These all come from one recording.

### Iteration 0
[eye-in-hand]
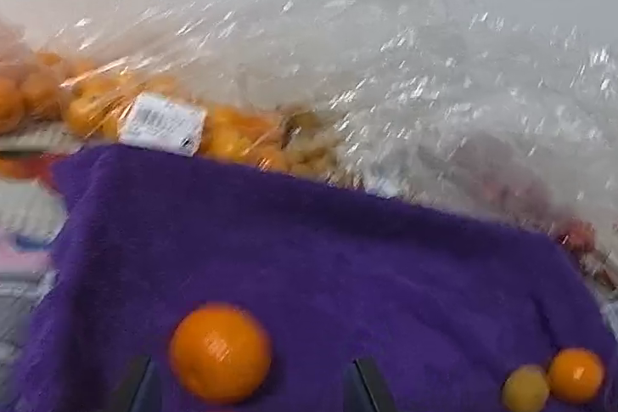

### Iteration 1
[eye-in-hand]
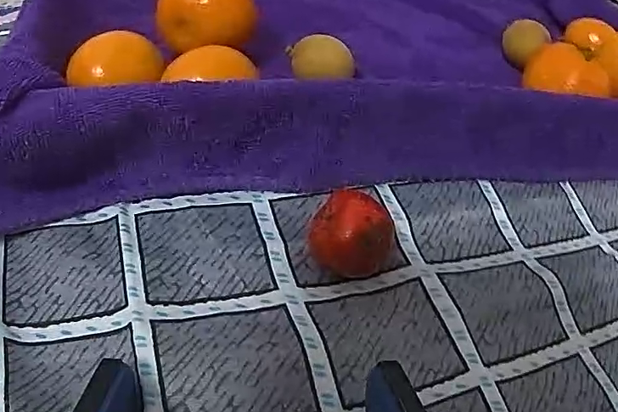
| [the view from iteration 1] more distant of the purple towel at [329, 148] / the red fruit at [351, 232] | the purple towel |
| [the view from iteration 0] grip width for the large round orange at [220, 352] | 4.1 cm |
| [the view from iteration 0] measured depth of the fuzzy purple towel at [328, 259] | 31.2 cm |
